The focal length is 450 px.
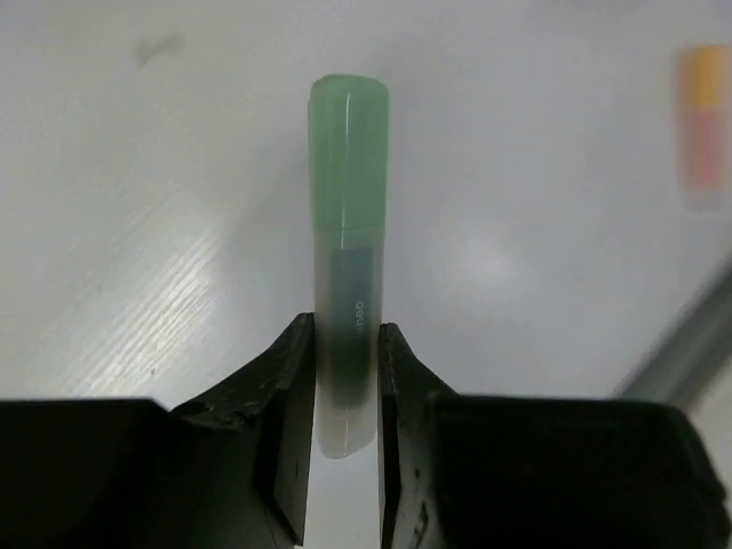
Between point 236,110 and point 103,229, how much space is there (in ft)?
0.35

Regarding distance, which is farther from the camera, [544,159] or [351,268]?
[544,159]

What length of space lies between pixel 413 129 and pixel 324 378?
0.705 feet

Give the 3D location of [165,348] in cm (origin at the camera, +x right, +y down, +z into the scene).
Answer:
(-12.3, 4.3, 27.3)

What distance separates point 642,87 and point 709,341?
8.72 inches

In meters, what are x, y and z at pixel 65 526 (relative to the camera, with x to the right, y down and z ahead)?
(-0.021, 0.017, 0.031)

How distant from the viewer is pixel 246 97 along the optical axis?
27.6cm

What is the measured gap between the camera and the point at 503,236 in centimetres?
32.6

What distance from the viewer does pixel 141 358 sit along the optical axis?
0.27m

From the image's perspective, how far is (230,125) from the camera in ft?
0.90

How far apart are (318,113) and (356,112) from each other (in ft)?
0.03

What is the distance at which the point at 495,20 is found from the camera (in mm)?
314

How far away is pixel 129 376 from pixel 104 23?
0.21m

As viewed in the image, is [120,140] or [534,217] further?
[534,217]

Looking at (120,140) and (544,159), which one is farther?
(544,159)

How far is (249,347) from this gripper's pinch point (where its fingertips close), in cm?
15.5

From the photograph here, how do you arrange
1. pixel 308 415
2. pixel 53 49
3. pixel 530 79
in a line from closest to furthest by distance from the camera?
pixel 308 415 → pixel 53 49 → pixel 530 79

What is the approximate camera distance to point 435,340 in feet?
1.04

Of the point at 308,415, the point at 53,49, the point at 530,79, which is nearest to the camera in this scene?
the point at 308,415

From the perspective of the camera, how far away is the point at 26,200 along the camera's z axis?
0.25m

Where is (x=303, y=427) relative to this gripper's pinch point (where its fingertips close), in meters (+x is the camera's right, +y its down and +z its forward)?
(-0.010, 0.021, -0.036)

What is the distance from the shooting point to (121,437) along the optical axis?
0.121 ft

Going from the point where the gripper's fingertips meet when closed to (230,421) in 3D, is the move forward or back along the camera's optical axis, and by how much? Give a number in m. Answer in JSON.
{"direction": "back", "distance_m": 0.086}

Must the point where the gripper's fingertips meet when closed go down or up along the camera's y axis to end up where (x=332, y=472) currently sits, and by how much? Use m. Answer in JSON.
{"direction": "down", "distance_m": 0.116}

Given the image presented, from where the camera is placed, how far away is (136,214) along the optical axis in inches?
10.41

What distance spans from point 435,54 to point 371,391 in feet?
0.83

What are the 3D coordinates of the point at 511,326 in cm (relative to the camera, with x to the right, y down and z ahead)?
(10.8, 3.6, 33.3)
